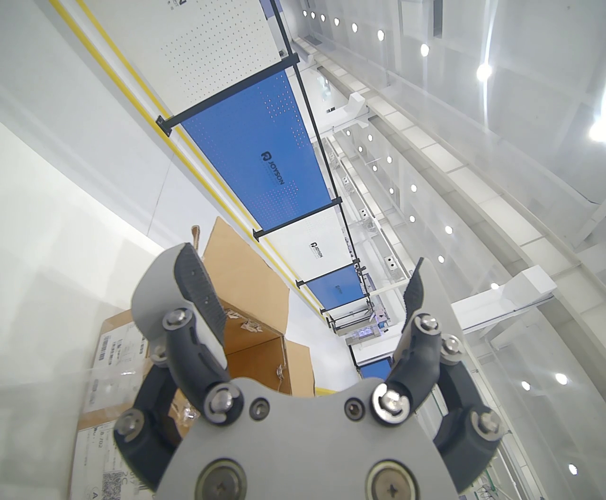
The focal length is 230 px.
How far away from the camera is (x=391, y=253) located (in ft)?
25.570

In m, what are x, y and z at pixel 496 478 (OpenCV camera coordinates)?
(5.031, 6.125, 5.227)

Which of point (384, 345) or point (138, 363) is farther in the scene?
point (384, 345)

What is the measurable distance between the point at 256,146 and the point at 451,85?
7349 mm

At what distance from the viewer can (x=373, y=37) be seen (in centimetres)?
769.0

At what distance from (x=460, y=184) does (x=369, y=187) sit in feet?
10.750

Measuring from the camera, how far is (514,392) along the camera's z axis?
5.556 meters

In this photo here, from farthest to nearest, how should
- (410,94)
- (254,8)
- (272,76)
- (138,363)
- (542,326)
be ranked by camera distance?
(410,94)
(542,326)
(272,76)
(254,8)
(138,363)

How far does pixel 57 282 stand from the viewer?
11.06 inches

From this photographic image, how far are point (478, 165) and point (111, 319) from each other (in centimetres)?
804.5

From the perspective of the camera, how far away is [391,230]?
8.129 metres

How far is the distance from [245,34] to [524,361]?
8410 millimetres

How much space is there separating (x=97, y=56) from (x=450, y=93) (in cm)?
827.9

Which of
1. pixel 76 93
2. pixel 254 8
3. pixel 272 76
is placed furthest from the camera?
pixel 272 76

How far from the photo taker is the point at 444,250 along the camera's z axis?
703.8cm

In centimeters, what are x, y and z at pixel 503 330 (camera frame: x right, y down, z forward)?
(535.4, 221.5, 590.3)

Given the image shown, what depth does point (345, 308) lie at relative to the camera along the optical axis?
508.1 centimetres

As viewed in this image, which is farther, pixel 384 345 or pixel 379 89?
pixel 379 89

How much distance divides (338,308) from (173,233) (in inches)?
163.34

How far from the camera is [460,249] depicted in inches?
255.43

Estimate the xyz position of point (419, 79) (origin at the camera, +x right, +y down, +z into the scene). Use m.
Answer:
(3.695, -5.685, 7.241)

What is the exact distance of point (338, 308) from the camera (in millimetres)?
4989
